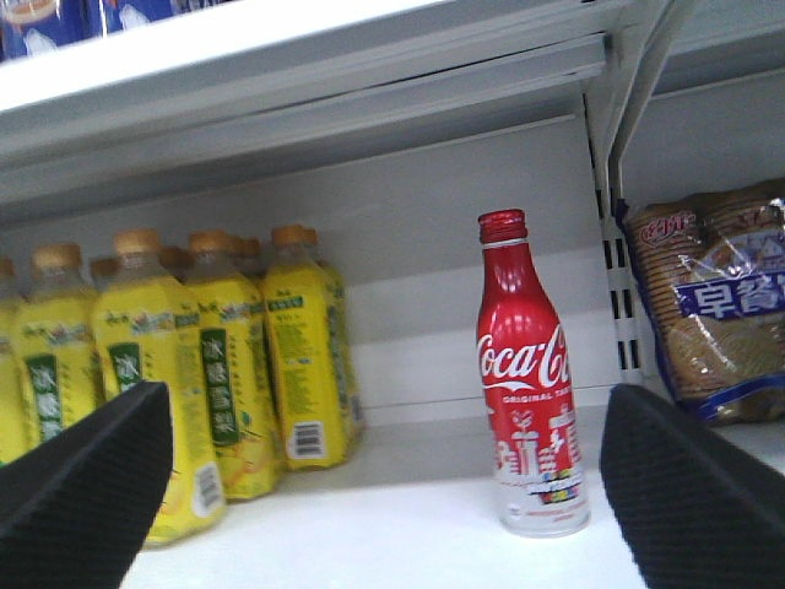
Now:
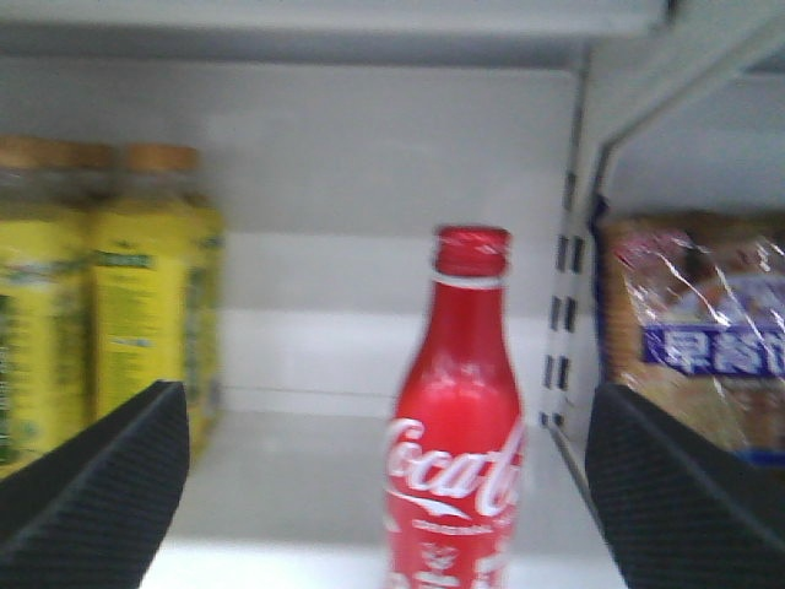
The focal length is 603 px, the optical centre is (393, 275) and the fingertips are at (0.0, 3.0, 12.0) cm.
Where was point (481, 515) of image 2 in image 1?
[543, 387]
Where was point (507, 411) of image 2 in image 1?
[546, 317]
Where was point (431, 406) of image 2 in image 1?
[495, 323]
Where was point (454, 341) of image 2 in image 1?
[501, 281]
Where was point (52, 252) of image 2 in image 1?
[243, 298]
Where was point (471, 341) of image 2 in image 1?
[512, 278]
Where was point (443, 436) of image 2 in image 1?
[506, 338]
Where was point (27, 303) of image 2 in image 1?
[233, 332]
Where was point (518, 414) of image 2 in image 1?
[555, 320]
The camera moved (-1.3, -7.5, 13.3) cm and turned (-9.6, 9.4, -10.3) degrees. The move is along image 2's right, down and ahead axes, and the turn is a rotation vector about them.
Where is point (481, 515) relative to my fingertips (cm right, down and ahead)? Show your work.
Same point in image 1: (543, 387)
Lens distortion: small
Corrected for the turn = (543, 387) rotated by (9.6, -9.4, 10.3) degrees = (427, 299)
Shift in y = 299 - 515 = -216 px
Pixels from centre = 299 - 275 = 24 px
Depth = (focal length × move down - pixels from centre × move ahead) / shift = (603 × (-7.5) - 24 × 13.3) / (-216) = (-4522.5 - 319.2) / (-216) = -4841.7 / (-216) = 22.4 cm
Right of the camera = (x - centre x) × depth / focal length = (481 - 393) × 22.4 / 603 = 3.3 cm
Down from the camera = (y - centre y) × depth / focal length = (515 - 275) × 22.4 / 603 = 8.9 cm
From the fingertips = (right, down, depth) - fingertips = (3.3, 8.9, 22.4) - (0.0, 3.0, 12.0) = (3.3, 5.9, 10.4) cm
If I closed now, would that point be between the fingertips? no
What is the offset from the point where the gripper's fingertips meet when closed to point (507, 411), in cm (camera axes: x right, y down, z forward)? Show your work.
Same point in image 1: (546, 317)
Lens distortion: small
Corrected for the turn = (546, 317) rotated by (9.6, -9.4, 10.3) degrees = (444, 234)
Shift in y = 234 - 411 = -177 px
Pixels from centre = 234 - 275 = -41 px
Depth = (focal length × move down - pixels from centre × move ahead) / shift = (603 × (-7.5) - (-41) × 13.3) / (-177) = (-4522.5 - (-545.3)) / (-177) = -3977.2 / (-177) = 22.5 cm
Right of the camera = (x - centre x) × depth / focal length = (507 - 393) × 22.5 / 603 = 4.3 cm
Down from the camera = (y - centre y) × depth / focal length = (411 - 275) × 22.5 / 603 = 5.1 cm
From the fingertips = (right, down, depth) - fingertips = (4.3, 5.1, 22.5) - (0.0, 3.0, 12.0) = (4.3, 2.1, 10.5) cm
If I closed now, would that point be between the fingertips? no
